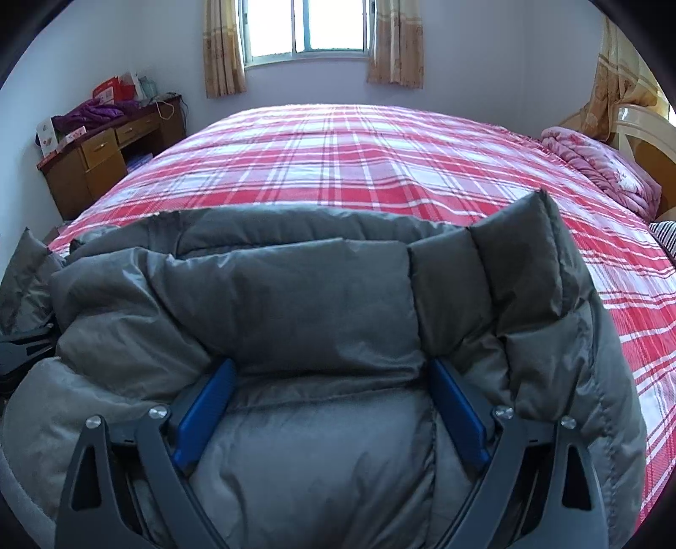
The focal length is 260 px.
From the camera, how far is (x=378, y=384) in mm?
98

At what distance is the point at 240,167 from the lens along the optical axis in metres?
0.33

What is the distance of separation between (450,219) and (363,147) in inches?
9.30

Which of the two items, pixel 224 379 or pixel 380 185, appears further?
pixel 380 185

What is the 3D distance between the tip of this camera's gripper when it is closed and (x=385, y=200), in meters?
0.18

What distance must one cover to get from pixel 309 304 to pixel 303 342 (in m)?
0.01

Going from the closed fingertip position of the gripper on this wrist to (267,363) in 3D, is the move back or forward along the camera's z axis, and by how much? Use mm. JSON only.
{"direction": "back", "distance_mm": 28}

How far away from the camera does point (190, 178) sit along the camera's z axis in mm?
320

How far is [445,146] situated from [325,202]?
0.36m

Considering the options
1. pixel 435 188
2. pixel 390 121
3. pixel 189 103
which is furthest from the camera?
pixel 189 103

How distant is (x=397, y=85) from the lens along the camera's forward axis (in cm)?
141.5

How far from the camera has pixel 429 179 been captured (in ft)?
0.95

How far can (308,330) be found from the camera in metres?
0.10

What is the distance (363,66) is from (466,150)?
1.63 meters

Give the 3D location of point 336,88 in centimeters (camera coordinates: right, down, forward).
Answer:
(5.3, -149.9, 150.6)

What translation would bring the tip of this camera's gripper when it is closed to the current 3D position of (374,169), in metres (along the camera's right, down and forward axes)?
(0.058, -0.189, 0.176)

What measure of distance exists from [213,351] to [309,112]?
35.08 inches

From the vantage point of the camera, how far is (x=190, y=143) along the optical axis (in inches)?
21.47

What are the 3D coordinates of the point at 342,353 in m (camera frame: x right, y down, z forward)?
(0.005, 0.025, 0.097)

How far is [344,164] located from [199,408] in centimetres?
33.4

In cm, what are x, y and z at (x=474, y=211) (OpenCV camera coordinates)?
(15.7, -8.3, 23.9)

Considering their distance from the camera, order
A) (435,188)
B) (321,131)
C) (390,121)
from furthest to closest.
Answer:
1. (390,121)
2. (321,131)
3. (435,188)

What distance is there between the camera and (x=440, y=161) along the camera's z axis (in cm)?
35.0

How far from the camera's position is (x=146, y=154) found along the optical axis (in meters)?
1.39

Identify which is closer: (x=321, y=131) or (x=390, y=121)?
(x=321, y=131)

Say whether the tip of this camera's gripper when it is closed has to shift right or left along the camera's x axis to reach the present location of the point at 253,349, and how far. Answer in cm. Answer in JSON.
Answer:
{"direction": "left", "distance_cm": 3.2}

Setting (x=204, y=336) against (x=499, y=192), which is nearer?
(x=204, y=336)
